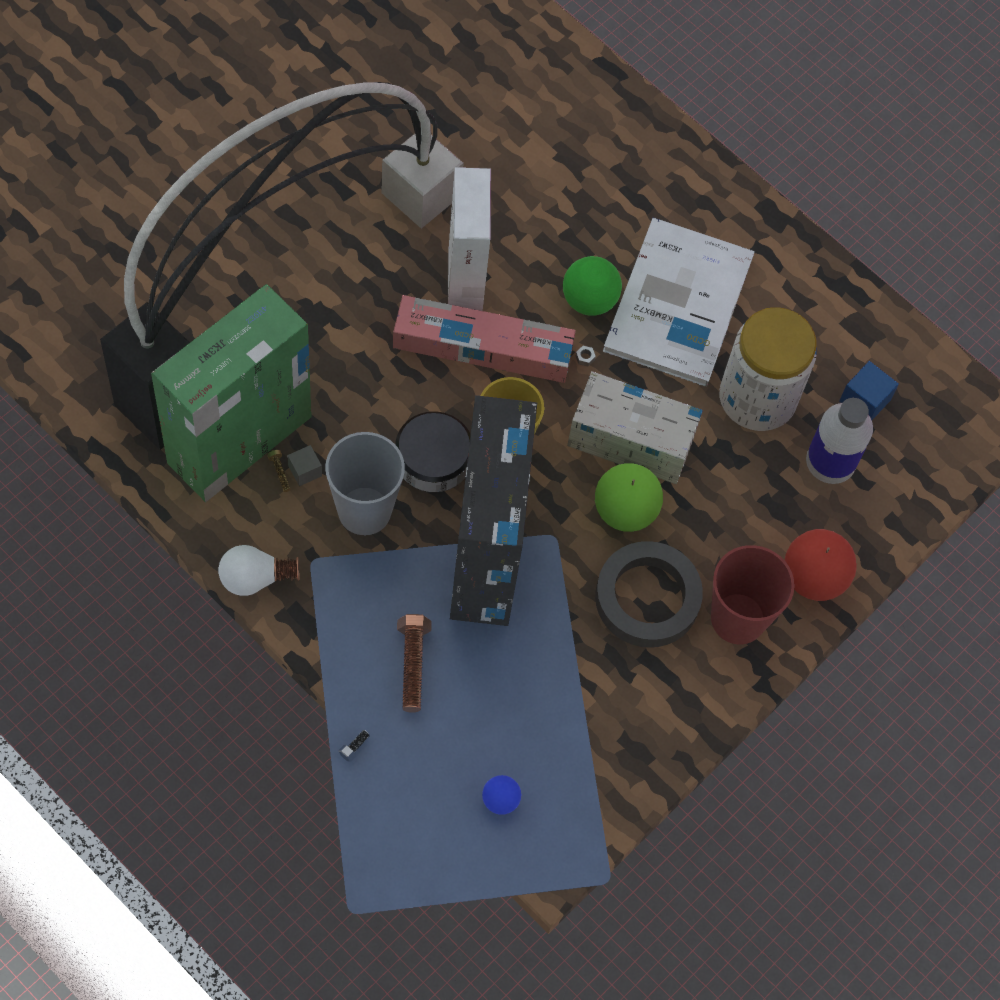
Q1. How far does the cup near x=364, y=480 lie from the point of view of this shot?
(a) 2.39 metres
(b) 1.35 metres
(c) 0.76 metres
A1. a

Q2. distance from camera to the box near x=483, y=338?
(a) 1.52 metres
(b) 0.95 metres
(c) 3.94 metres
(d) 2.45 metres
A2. d

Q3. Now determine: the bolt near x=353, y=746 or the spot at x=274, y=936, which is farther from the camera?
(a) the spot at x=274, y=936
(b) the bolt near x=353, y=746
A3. a

